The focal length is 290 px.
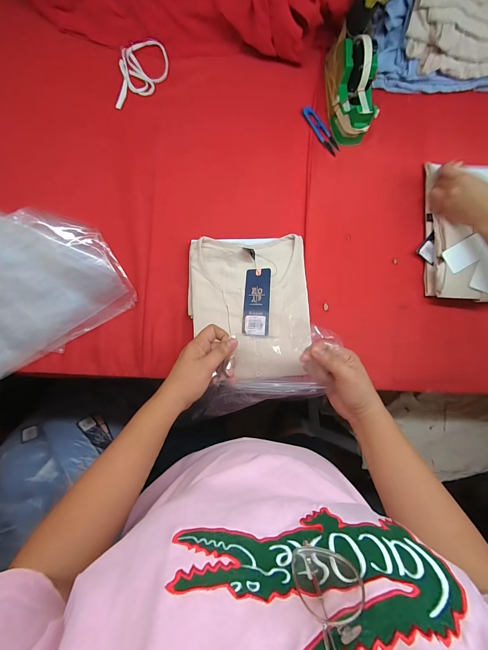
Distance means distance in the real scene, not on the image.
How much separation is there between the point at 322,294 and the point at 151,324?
0.329m

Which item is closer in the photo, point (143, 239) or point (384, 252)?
point (143, 239)

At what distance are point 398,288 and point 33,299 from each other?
0.674m

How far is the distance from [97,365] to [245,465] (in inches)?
12.77

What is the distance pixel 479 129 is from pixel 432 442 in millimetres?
754

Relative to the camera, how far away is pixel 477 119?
606 mm

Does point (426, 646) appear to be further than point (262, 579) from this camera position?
No

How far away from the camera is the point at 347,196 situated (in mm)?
561

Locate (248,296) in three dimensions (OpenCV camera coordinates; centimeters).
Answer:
(0.9, -5.1, 51.3)

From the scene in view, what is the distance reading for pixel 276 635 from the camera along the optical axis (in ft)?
0.565

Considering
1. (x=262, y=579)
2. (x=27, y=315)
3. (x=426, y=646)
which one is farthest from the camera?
(x=27, y=315)

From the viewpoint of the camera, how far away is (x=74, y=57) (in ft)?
1.705

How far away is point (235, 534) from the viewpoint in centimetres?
22.7

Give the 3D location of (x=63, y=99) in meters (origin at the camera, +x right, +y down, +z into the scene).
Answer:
(-0.321, -0.402, 0.513)

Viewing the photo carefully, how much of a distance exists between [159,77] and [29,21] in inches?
9.45

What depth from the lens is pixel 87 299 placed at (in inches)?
19.95

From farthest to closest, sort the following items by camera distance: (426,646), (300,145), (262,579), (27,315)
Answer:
1. (300,145)
2. (27,315)
3. (262,579)
4. (426,646)

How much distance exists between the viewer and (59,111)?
0.511 meters

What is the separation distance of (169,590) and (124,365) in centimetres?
38.1

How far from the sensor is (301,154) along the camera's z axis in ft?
1.840

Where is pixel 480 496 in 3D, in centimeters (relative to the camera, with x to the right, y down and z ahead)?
(115.4, 83.7, 140.8)

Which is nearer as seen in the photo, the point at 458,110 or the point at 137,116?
the point at 137,116

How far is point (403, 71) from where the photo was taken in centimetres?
54.8
